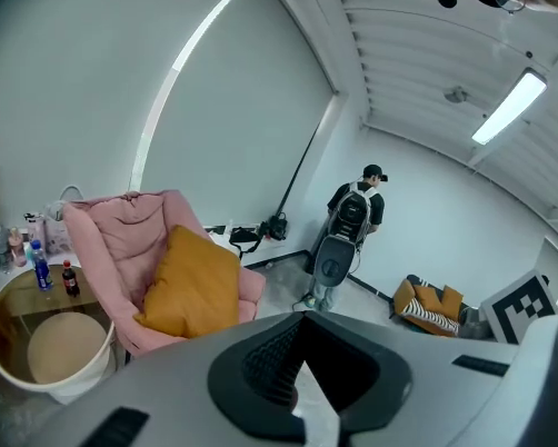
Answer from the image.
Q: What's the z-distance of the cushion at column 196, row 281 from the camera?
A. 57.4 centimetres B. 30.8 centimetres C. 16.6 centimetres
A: A.
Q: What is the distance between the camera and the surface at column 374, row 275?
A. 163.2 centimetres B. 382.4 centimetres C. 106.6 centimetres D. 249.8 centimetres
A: D.
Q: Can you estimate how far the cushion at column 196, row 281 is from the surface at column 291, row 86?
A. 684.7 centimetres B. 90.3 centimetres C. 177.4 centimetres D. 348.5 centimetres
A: C.
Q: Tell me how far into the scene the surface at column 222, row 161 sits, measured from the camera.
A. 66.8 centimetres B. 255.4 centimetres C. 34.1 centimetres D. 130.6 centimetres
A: D.
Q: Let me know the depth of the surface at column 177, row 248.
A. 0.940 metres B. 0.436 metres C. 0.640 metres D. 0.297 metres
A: C.
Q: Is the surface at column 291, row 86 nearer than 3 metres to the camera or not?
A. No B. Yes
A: B.
